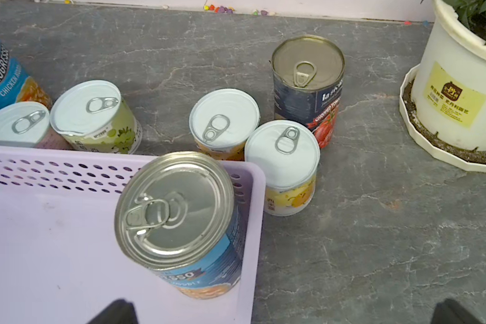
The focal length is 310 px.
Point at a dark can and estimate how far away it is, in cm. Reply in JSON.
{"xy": [307, 59], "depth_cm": 31.8}
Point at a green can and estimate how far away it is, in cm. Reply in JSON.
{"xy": [93, 119], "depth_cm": 33.9}
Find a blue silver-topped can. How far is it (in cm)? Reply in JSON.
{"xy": [177, 218], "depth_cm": 22.3}
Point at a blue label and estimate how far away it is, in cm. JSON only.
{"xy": [208, 278], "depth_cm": 24.1}
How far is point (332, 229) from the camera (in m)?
0.330
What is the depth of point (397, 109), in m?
0.415
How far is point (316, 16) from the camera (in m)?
0.530
